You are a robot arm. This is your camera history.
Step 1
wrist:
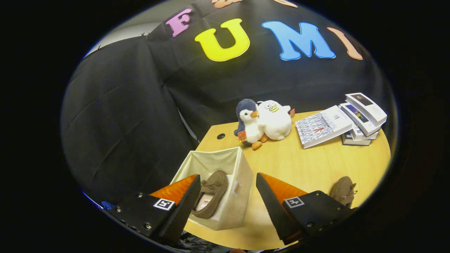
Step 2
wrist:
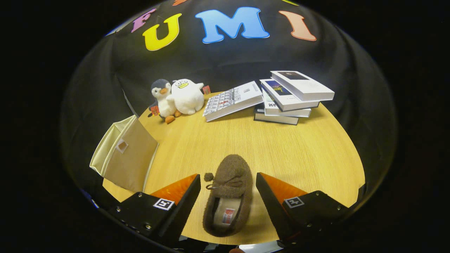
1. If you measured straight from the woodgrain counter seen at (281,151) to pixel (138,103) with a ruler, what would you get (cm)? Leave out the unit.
114.5
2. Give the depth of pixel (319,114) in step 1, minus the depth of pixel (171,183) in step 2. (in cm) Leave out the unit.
12.5
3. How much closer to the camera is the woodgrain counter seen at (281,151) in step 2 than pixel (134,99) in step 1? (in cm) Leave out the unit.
26.7
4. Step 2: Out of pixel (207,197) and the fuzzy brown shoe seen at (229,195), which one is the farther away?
pixel (207,197)
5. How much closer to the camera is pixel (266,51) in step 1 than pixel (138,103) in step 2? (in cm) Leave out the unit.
36.8
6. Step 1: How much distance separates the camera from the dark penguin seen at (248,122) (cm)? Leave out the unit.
47.6
